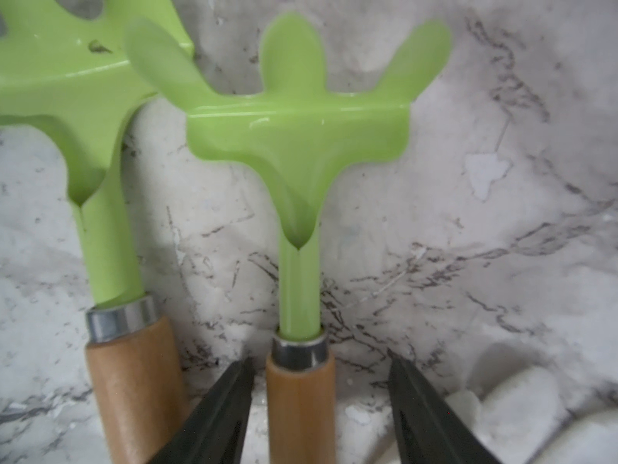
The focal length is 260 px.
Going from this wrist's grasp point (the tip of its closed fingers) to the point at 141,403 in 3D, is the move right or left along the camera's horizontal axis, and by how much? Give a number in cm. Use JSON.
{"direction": "left", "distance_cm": 5.3}

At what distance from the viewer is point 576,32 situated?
0.270ft

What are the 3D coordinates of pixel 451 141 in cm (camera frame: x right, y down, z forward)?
(4.9, -2.9, 8.7)

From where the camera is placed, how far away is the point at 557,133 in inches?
3.39

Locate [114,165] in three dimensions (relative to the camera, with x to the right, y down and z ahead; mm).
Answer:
(-61, -19, 82)

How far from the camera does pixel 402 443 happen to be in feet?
0.276

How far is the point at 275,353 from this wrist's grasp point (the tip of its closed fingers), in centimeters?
2.5

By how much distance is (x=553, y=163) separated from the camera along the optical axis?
0.087 m

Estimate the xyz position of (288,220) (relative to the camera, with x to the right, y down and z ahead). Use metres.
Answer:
(-0.006, -0.003, 0.080)

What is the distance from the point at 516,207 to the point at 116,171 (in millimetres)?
134

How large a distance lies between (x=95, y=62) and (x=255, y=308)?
0.286ft

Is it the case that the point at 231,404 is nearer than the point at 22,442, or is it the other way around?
the point at 231,404

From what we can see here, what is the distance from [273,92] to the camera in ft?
0.254

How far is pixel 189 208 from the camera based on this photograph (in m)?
0.091

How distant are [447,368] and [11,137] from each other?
0.172 metres

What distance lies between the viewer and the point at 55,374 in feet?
0.326

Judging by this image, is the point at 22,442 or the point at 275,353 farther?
the point at 22,442

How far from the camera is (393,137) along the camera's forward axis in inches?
3.24

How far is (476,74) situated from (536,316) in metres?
0.083

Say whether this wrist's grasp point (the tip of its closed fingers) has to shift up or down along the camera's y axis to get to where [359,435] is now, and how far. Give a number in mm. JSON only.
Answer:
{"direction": "down", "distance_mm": 23}

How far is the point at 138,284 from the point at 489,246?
4.69 inches

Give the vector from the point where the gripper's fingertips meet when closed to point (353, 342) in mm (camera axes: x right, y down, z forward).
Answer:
(14, -12, 1)

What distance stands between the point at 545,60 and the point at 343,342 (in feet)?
0.370

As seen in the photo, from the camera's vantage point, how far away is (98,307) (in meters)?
0.079
